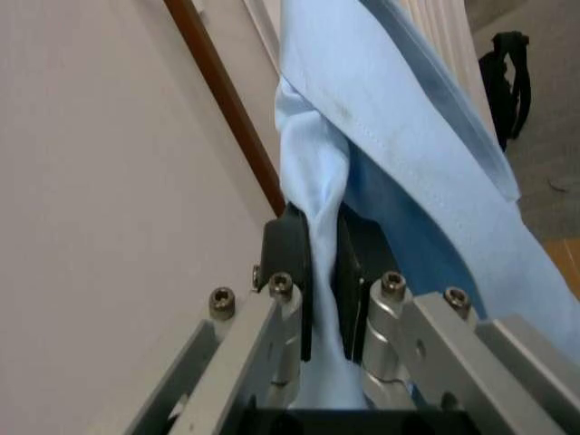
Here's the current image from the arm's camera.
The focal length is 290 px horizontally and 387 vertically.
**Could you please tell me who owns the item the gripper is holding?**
I'm sorry, but I can't tell who owns it from the photo.

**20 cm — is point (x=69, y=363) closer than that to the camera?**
no

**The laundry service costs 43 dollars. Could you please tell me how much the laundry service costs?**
The laundry service costs 43 dollars.

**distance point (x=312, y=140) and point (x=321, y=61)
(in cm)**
3 cm

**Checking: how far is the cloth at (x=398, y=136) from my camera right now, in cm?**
12 cm

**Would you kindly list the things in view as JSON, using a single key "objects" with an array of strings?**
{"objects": ["gripper", "light blue fabric", "brown rod", "pale wall or surface", "black object on the floor", "floor"]}

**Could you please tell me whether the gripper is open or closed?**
Mostly closed, gripping something

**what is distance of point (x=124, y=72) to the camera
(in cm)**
55 cm

